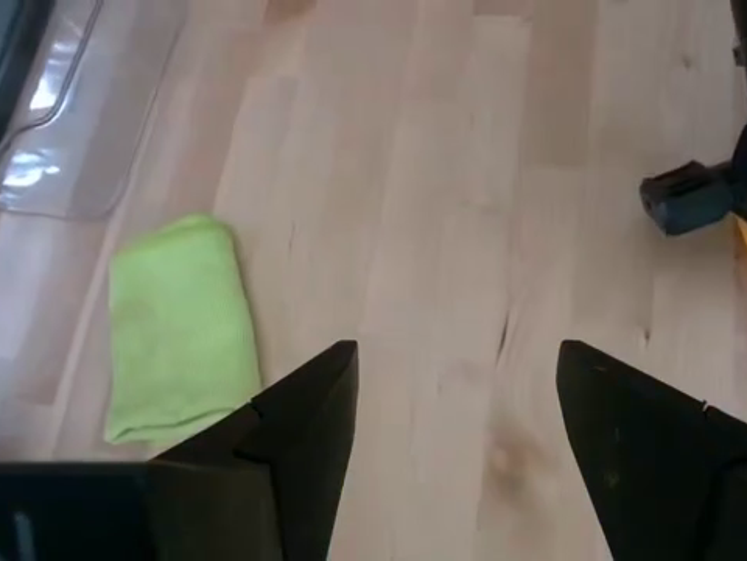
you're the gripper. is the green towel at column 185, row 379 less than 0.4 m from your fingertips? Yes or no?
Yes
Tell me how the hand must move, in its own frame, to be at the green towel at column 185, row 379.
Left by 0.168 m / down by 0.125 m / forward by 0.209 m
